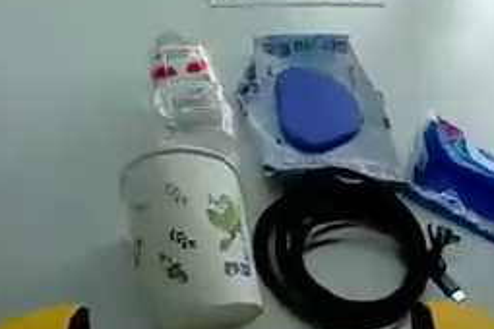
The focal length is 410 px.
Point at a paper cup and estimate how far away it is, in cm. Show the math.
Position in the image: (183, 198)
Endpoints: (134, 252), (246, 230)
Apparent size = √((246 - 134)² + (252 - 230)²) = 114 px
True size ≈ 5.4 cm
Depth = focal length · true size / apparent size = 410 · 5.4 / 114 = 19.4 cm
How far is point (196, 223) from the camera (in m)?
0.18
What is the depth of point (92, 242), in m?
0.23
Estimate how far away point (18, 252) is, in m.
0.21
